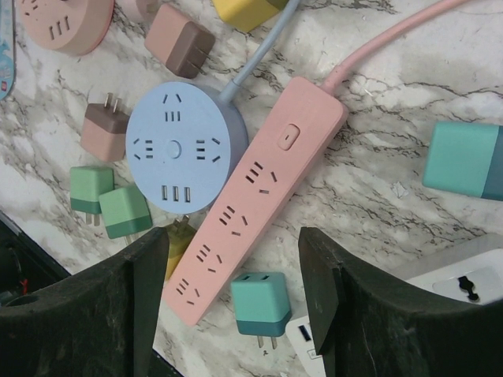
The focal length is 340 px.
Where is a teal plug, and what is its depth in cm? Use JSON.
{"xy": [262, 311], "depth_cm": 26.9}
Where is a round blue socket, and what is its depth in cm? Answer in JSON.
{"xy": [185, 128], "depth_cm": 27.2}
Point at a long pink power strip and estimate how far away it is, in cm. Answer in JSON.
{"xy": [307, 117], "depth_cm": 22.9}
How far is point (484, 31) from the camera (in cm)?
20.1
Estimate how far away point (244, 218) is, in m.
0.262
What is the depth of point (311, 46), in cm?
24.7
